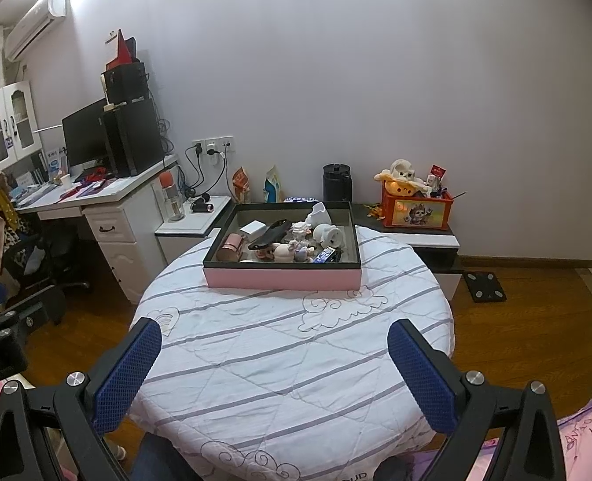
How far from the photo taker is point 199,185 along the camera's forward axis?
151.1 cm

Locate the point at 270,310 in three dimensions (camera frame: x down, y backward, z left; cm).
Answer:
(11.7, -44.2, 4.2)

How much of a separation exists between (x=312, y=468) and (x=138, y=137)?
1.442m

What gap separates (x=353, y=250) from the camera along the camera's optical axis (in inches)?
21.13

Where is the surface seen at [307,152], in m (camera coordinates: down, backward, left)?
(-0.450, -1.335, -0.063)

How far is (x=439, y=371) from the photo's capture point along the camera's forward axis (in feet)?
0.241

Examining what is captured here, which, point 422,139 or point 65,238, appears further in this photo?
point 65,238

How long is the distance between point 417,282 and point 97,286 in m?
1.997

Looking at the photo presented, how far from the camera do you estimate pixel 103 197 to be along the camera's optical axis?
3.253 feet

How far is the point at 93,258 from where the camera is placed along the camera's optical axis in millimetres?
1831

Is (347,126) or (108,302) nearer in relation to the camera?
(347,126)

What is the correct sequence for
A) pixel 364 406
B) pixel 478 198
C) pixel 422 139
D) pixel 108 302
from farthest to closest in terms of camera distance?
pixel 108 302 → pixel 478 198 → pixel 422 139 → pixel 364 406

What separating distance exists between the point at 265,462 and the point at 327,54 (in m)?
1.399

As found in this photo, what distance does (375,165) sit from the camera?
4.318 feet

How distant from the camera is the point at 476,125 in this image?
1086 mm

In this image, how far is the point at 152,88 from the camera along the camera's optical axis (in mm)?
1212

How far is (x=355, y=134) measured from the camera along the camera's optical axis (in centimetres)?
124.8

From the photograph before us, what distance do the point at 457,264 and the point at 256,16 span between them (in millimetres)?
1527

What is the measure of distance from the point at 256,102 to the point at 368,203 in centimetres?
78.6

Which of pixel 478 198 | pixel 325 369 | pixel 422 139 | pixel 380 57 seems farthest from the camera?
pixel 478 198

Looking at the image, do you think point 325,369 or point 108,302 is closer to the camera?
point 325,369

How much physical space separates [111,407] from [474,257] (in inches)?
74.19

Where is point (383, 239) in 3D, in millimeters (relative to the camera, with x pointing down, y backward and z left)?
(-2, -589, -196)
